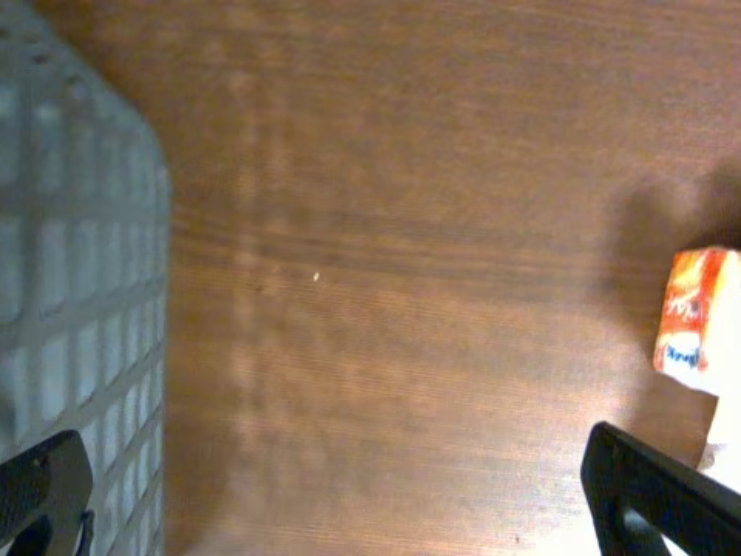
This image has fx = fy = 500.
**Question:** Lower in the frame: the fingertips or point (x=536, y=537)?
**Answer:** In the frame, point (x=536, y=537) appears lower than the fingertips.

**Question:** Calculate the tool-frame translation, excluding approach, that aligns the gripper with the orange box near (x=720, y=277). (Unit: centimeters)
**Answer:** In the gripper frame, pointing the fingers straight at the orange box near (x=720, y=277) calls for a shift of 20.4 cm to the right and 4.4 cm down.

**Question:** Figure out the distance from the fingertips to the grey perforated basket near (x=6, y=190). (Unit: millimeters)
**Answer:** I'd put it at 116 mm.

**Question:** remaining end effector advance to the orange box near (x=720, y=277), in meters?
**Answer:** About 0.168 m, forward only.

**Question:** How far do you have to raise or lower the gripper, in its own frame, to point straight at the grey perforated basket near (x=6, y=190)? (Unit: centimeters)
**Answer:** In the tool frame, the vertical correction needed to align with the grey perforated basket near (x=6, y=190) is 3.4 cm up.

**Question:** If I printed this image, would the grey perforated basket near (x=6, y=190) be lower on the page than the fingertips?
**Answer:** No.

